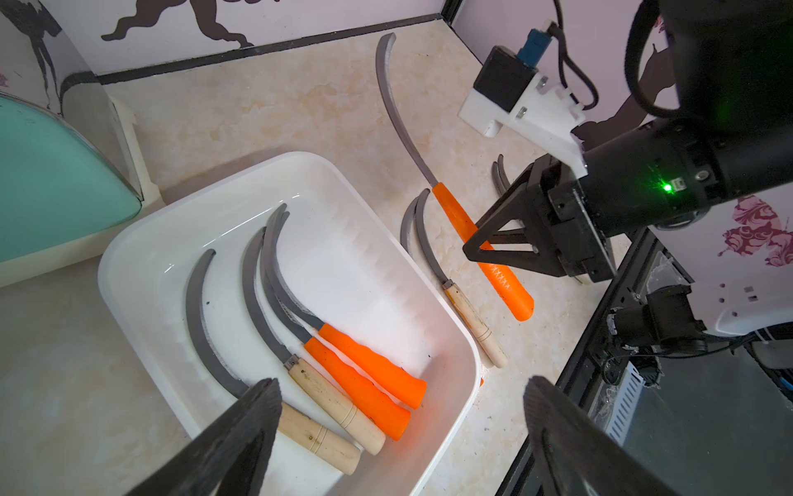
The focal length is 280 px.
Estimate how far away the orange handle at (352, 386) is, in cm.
30.3
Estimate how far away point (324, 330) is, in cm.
33.3
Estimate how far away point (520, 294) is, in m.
0.25
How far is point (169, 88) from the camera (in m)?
0.40
